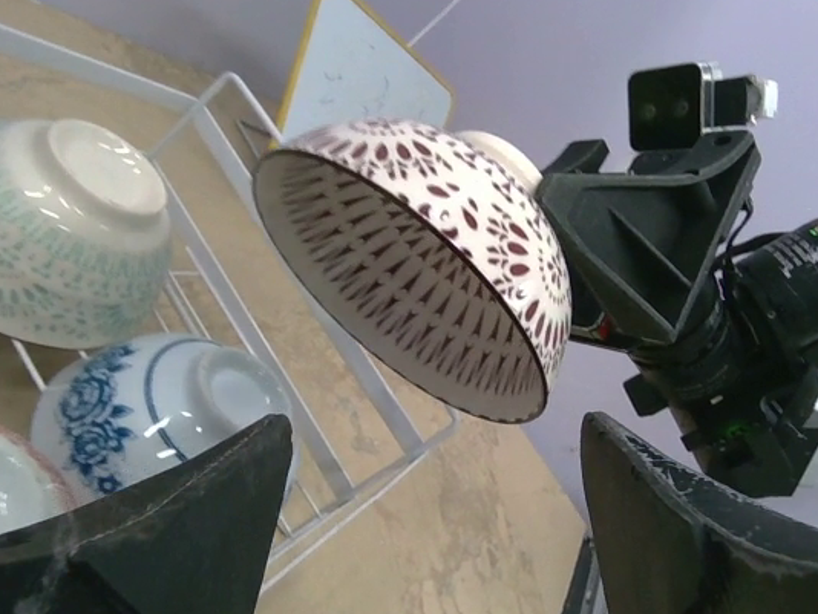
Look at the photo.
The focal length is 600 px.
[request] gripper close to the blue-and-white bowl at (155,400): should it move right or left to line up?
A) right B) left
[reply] B) left
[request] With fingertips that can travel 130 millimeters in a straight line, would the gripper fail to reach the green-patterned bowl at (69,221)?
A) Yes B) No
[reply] A) Yes
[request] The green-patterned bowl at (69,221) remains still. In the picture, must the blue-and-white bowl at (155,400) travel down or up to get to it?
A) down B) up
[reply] B) up
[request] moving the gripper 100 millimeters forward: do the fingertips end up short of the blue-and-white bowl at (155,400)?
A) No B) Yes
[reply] A) No
